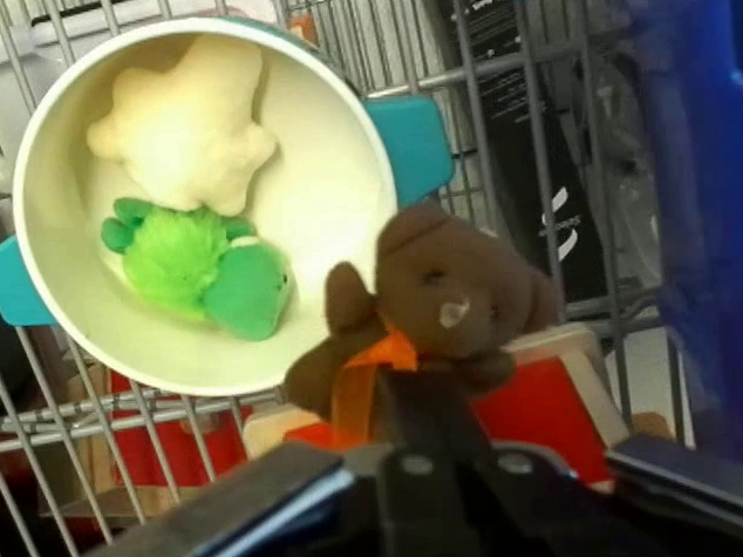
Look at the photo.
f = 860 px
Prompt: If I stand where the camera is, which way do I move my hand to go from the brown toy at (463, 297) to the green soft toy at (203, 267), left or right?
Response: left

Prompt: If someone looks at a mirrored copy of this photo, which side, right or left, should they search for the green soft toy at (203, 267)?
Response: right

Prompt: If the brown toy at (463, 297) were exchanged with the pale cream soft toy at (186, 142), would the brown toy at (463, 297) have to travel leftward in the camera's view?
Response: yes

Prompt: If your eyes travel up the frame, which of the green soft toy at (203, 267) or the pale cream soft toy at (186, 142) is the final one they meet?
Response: the pale cream soft toy

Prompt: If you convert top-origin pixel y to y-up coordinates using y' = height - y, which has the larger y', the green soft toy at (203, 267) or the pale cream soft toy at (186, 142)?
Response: the pale cream soft toy

